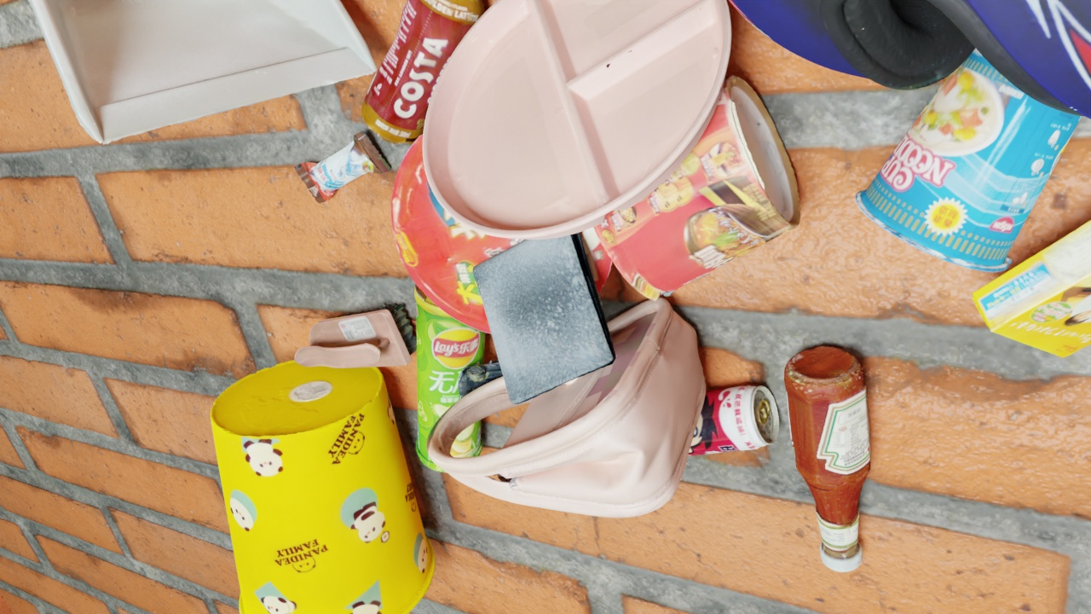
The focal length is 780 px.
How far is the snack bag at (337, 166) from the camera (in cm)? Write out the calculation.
Edges: (307, 186), (379, 147)
Actual size across the view ≈ 8.0 cm
Size in the image = √((379 − 307)² + (186 − 147)²) = 82 px
Distance from the camera = focal length × actual size / size in the image = 780 × 8.0 / 82 = 76.1 cm
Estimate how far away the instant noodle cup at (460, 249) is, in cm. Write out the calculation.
Edges: (395, 176), (603, 287)
Actual size across the view ≈ 19.6 cm
Size in the image = √((603 − 395)² + (287 − 176)²) = 236 px
Distance from the camera = focal length × actual size / size in the image = 780 × 19.6 / 236 = 64.8 cm
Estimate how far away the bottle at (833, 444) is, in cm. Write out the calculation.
Edges: (820, 345), (848, 571)
Actual size across the view ≈ 18.4 cm
Size in the image = √((848 − 820)² + (571 − 345)²) = 228 px
Distance from the camera = focal length × actual size / size in the image = 780 × 18.4 / 228 = 62.9 cm
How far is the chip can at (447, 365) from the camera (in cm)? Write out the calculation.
Edges: (428, 299), (431, 469)
Actual size across the view ≈ 17.3 cm
Size in the image = √((431 − 428)² + (469 − 299)²) = 170 px
Distance from the camera = focal length × actual size / size in the image = 780 × 17.3 / 170 = 79.4 cm
